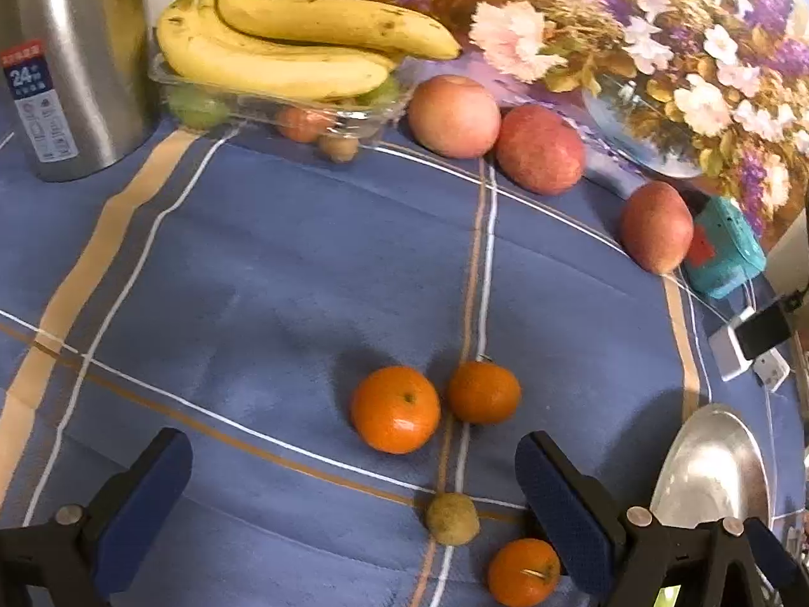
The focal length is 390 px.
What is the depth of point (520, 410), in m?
0.20
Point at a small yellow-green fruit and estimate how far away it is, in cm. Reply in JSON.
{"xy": [450, 516], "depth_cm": 15.3}
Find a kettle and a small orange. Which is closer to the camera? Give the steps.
Kettle: at (80, 105), depth: about 18.1 cm
Small orange: at (394, 407), depth: about 16.1 cm
Comparison: 16.1 < 18.1
Closer to the camera: small orange
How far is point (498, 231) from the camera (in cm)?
25.6
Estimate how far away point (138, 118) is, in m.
0.23
